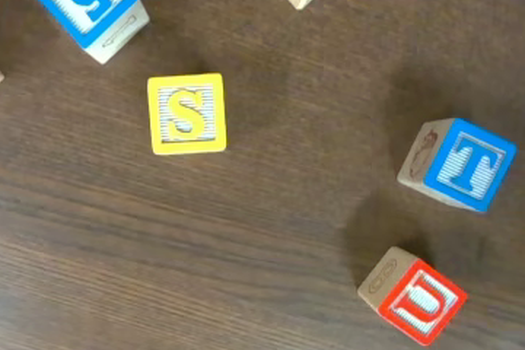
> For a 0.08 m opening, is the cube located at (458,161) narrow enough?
Yes.
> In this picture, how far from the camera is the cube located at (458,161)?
Maybe 0.195 m.
